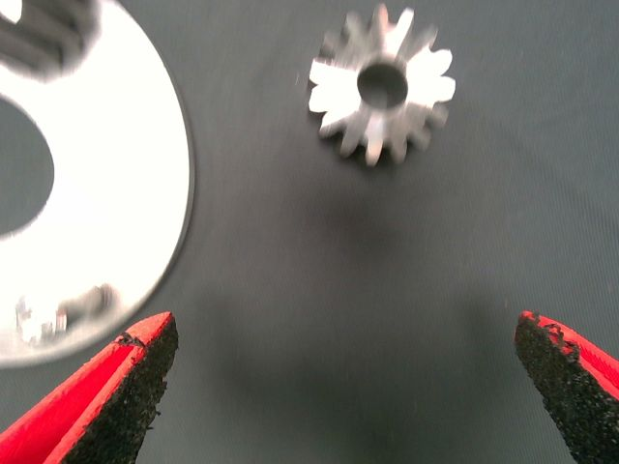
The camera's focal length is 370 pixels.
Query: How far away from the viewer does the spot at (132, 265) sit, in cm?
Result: 12.9 cm
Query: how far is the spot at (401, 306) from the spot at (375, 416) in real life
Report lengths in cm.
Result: 4.8 cm
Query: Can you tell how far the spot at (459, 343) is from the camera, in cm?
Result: 14.6 cm
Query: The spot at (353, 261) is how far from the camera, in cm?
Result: 13.9 cm
